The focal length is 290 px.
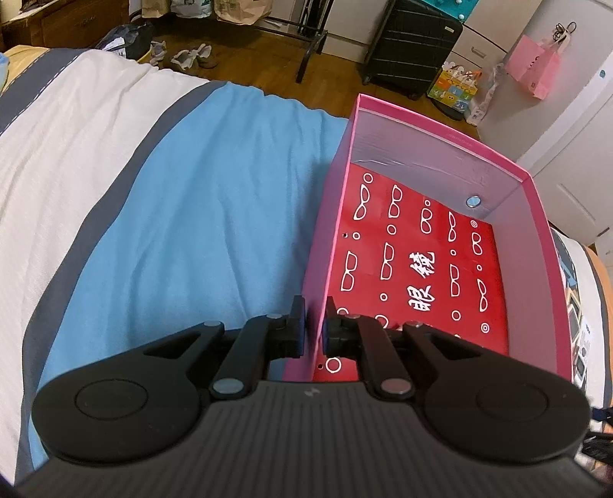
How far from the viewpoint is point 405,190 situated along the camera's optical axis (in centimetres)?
28.3

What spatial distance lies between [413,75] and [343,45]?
41.5 centimetres

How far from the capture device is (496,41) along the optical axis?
3.390ft

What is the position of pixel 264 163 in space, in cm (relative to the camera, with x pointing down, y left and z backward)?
(-7.7, 4.7, -29.6)

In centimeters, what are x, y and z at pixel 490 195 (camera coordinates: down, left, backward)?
(-4.5, -20.3, -27.0)

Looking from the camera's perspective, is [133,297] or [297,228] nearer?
[133,297]

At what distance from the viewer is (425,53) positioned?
42.52 inches

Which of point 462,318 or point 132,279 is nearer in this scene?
point 132,279

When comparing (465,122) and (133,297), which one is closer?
(133,297)

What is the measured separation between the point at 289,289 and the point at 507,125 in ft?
4.92

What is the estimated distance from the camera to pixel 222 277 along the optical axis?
0.23 meters

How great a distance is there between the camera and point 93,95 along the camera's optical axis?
0.28 m

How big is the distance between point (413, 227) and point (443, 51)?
4.234 feet

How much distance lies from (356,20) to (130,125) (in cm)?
137.1

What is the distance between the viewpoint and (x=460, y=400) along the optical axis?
0.05 m

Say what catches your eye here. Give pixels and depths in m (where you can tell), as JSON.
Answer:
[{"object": "open pink box", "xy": [326, 245]}, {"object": "black suitcase", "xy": [414, 46], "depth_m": 1.058}]

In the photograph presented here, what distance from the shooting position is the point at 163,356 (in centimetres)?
6.9

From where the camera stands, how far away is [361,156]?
273mm
